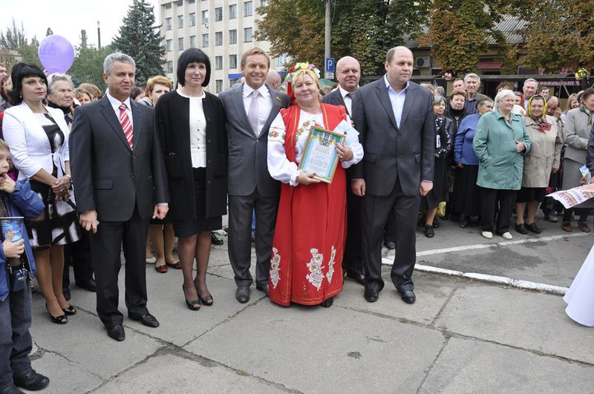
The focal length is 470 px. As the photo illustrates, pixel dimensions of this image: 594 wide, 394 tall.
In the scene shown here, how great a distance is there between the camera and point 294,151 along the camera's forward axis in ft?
12.8

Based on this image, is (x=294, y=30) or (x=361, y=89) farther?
(x=294, y=30)

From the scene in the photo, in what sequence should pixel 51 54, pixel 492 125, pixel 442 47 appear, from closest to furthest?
pixel 492 125 → pixel 51 54 → pixel 442 47

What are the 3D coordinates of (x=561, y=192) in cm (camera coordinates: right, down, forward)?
(236, -4, 416)

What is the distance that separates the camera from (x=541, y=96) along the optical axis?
21.4 ft

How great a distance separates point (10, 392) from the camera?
107 inches

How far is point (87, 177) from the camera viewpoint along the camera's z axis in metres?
3.33

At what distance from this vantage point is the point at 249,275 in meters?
4.44

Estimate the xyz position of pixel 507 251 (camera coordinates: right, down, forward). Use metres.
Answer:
(2.62, 0.68, 5.81)

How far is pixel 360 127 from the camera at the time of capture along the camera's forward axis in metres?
4.17

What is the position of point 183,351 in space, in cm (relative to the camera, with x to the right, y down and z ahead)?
(-82, 111, 337)

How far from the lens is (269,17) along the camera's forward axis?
29484 mm

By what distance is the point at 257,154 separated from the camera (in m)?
4.08

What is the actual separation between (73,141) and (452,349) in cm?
308

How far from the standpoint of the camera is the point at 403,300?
421cm

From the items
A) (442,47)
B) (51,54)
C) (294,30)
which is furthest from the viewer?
(294,30)

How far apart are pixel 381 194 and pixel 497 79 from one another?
1297 cm

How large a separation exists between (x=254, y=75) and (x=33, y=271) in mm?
2282

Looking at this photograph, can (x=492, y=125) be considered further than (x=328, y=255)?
Yes

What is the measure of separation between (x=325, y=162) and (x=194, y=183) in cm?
111

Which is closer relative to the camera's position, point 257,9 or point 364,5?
point 364,5

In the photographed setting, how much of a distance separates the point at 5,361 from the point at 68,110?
8.76 feet

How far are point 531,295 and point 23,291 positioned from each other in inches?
162
